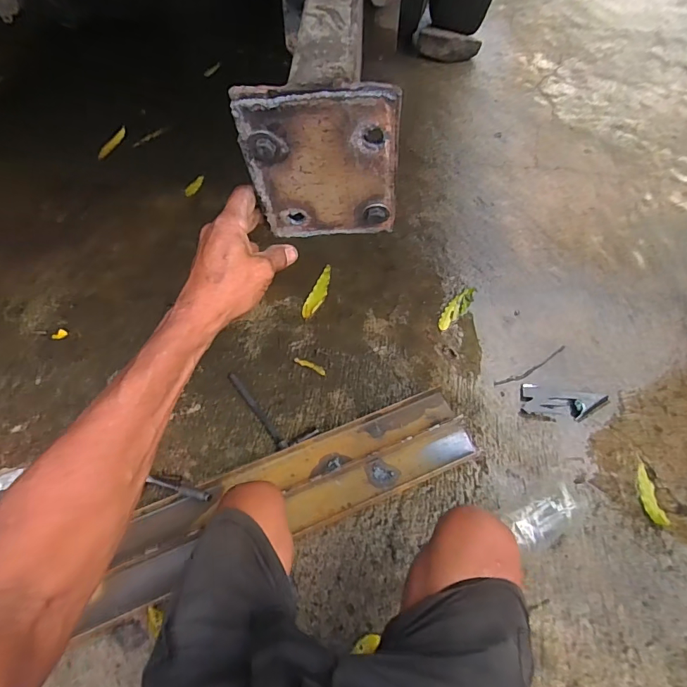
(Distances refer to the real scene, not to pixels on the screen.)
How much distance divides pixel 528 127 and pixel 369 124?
147.9cm

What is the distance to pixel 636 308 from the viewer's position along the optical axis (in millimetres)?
1081

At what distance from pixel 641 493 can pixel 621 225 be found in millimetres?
785

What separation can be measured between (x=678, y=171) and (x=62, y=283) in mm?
1812

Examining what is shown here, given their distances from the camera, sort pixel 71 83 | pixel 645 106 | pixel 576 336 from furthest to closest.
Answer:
pixel 71 83 → pixel 645 106 → pixel 576 336

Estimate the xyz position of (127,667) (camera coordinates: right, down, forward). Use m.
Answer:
(-0.329, 0.494, 0.665)

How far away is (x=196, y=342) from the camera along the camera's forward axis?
0.364m

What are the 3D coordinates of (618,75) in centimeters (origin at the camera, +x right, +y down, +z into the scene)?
(105.9, -103.2, 167.9)

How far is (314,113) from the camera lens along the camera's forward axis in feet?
1.067

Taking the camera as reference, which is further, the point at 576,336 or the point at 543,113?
the point at 543,113

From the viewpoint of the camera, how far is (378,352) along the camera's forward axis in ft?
3.271

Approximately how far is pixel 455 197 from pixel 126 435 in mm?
1243

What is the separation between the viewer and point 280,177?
0.378m

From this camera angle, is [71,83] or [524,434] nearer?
[524,434]

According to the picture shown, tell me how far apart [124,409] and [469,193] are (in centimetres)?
127.9

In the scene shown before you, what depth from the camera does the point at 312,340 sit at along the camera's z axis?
101.5 cm

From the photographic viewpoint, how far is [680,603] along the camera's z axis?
0.707m

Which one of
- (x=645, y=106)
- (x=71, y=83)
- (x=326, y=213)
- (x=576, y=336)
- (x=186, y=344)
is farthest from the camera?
(x=71, y=83)

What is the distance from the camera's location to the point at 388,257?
118.5 centimetres

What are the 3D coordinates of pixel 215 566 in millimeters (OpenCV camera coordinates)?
(-161, 280, 545)

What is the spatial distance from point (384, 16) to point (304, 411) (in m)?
0.678

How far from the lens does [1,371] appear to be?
36.86 inches

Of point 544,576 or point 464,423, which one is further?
point 464,423
